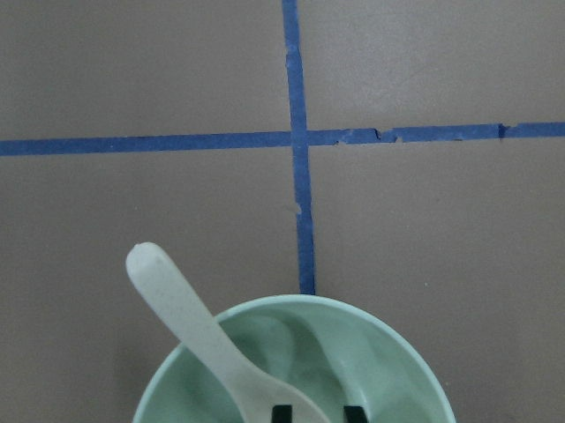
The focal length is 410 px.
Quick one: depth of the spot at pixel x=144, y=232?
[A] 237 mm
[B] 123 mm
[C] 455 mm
A
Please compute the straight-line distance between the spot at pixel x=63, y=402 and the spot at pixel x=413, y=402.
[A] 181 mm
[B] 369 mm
A
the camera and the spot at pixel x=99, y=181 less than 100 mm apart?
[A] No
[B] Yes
A
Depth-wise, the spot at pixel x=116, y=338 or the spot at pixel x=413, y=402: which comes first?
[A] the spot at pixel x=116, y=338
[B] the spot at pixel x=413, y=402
B
